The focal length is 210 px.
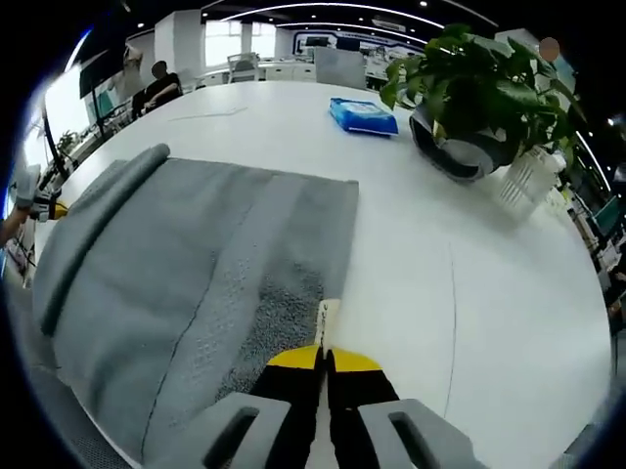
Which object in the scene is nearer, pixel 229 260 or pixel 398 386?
pixel 398 386

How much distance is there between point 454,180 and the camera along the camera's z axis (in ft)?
0.901

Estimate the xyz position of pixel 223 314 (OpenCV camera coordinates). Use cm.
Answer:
(-6.4, 4.2, 12.1)

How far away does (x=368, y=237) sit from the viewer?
0.589ft

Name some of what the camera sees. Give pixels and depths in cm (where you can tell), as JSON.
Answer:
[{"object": "blue packet", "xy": [363, 115], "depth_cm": 31.0}, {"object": "potted plant", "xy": [469, 88]}]

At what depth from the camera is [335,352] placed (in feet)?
0.317

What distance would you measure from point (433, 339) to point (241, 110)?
56.8cm

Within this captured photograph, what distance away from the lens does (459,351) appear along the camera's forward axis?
0.397ft

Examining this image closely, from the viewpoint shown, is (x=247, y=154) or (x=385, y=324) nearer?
(x=385, y=324)

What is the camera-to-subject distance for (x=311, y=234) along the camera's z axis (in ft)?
0.549

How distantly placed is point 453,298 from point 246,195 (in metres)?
0.216

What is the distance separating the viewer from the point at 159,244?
14.8 cm

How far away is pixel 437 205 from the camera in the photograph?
0.732ft

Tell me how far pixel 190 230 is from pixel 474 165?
1.248 feet

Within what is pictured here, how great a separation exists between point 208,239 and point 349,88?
3.006 ft

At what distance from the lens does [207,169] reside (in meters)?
0.220

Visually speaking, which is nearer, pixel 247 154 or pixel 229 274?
pixel 229 274

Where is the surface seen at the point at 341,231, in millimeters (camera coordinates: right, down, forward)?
(18, -16, 175)
